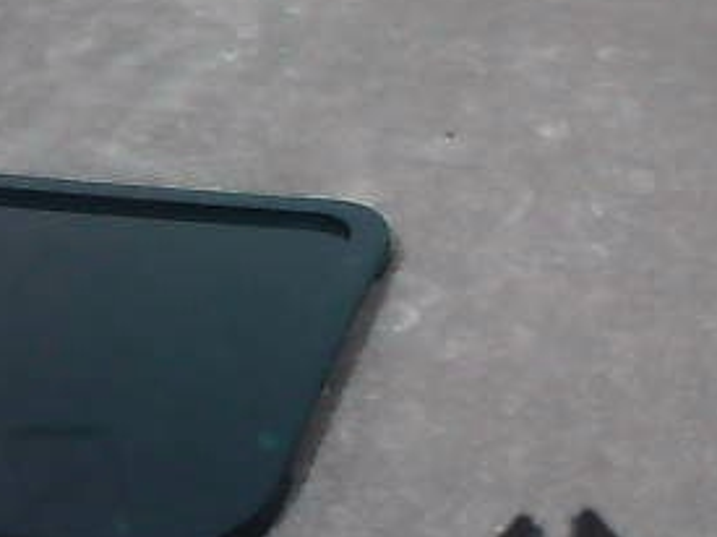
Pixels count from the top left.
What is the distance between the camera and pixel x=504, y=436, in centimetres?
The camera is 31.3 centimetres from pixel x=504, y=436.

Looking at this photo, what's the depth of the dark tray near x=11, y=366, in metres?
Maybe 0.348 metres.

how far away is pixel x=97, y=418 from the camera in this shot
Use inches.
The camera is 12.8 inches from pixel x=97, y=418.

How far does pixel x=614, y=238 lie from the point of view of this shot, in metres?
The camera is 0.393 metres from pixel x=614, y=238.

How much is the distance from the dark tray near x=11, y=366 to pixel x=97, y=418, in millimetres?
Around 37 millimetres, point to point.

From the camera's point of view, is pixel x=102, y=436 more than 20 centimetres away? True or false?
true

